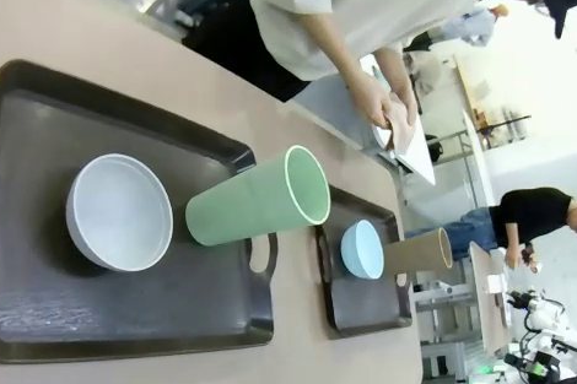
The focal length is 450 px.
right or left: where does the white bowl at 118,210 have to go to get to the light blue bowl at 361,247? right
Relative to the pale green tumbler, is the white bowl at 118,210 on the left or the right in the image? left
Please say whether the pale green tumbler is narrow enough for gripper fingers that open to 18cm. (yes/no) yes
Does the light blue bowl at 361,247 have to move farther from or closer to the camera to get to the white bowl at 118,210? closer
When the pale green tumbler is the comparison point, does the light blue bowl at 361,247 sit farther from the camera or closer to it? farther
